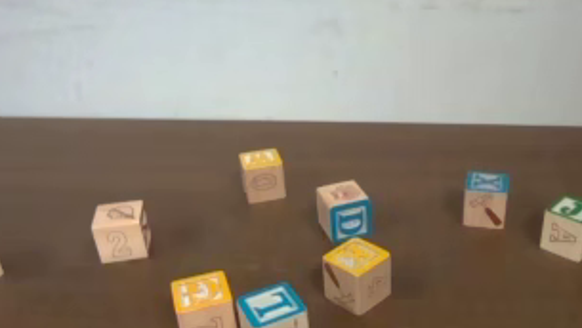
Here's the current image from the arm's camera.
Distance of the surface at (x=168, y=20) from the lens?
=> around 24.4 in
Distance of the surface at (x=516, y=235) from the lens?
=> around 16.8 in
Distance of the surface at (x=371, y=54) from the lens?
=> around 23.4 in
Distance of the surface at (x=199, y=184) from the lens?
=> around 21.1 in
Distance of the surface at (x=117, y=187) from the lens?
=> around 21.3 in
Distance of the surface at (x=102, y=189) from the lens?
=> around 21.4 in
